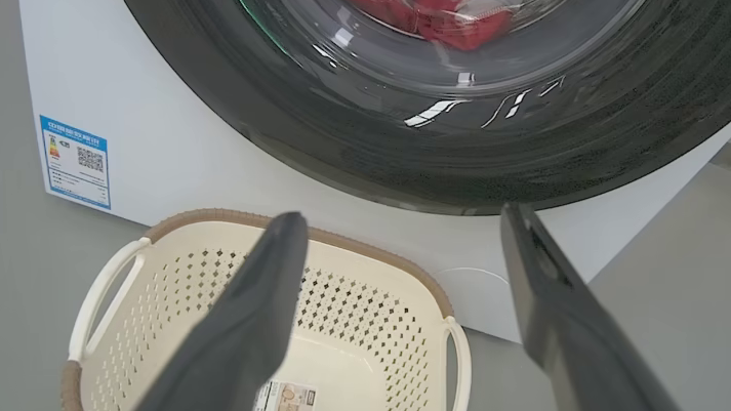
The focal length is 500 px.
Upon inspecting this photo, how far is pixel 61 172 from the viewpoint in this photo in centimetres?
53.7

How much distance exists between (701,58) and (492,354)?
43.2 centimetres

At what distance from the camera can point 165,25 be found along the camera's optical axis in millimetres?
362

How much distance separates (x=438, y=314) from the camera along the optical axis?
48.4 cm

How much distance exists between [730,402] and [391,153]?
2.122 ft

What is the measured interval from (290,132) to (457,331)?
22.7 centimetres

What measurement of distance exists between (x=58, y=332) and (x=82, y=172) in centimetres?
15.1

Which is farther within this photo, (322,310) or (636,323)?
(636,323)

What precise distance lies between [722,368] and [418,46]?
0.678m

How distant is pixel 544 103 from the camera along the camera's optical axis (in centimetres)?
35.7

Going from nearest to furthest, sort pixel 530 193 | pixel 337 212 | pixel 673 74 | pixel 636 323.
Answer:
1. pixel 673 74
2. pixel 530 193
3. pixel 337 212
4. pixel 636 323

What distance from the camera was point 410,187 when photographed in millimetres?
411

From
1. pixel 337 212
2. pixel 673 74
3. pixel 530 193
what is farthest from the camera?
pixel 337 212

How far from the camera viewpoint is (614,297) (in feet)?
2.458

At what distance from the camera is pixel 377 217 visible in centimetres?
50.9

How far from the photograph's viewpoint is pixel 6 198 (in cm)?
57.5

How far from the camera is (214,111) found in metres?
0.408

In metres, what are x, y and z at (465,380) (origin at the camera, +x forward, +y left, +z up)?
(0.426, -0.082, -0.142)

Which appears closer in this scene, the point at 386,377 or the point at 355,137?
the point at 355,137

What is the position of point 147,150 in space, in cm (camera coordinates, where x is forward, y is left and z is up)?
(49.3, 20.6, 5.3)

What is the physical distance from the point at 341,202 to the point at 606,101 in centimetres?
26.3

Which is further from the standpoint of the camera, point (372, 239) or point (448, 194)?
point (372, 239)

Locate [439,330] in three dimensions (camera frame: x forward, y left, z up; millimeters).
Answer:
(478, -68, -114)
